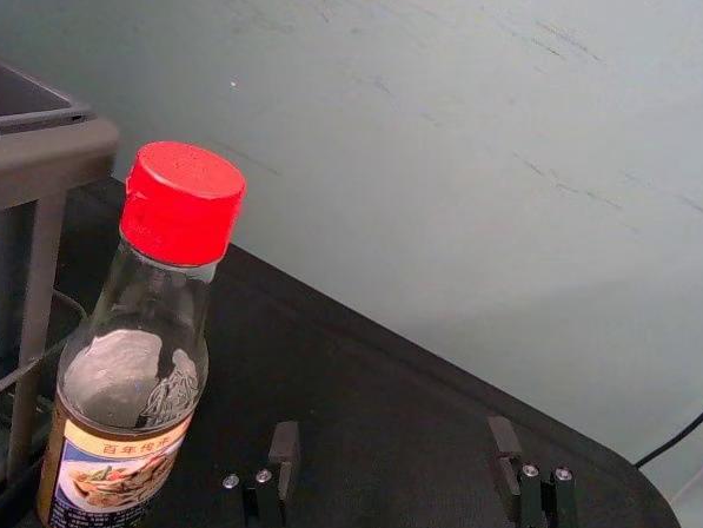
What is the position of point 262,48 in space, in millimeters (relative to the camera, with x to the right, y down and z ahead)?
(-121, -292, 628)

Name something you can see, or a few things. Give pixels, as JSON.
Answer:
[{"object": "black cable", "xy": [695, 422]}]

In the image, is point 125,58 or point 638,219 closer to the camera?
point 638,219

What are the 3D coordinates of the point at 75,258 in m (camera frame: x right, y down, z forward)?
(-0.191, -0.004, 0.322)

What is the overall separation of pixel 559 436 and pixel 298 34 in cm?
55.7

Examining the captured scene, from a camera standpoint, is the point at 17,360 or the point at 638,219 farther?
the point at 638,219

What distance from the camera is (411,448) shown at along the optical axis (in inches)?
12.21

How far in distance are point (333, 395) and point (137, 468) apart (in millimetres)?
167

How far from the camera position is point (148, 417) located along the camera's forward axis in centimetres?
15.3

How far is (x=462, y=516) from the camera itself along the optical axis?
28.4cm

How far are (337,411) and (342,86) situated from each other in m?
0.461

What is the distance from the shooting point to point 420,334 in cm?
75.1

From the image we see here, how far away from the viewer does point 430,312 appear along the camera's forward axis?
0.731 m

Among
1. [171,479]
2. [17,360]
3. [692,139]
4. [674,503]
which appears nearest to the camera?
[17,360]

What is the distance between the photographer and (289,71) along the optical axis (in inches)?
24.87

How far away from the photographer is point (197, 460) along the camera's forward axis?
24.3 cm

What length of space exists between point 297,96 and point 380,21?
148 millimetres

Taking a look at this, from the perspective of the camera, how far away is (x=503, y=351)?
0.726m
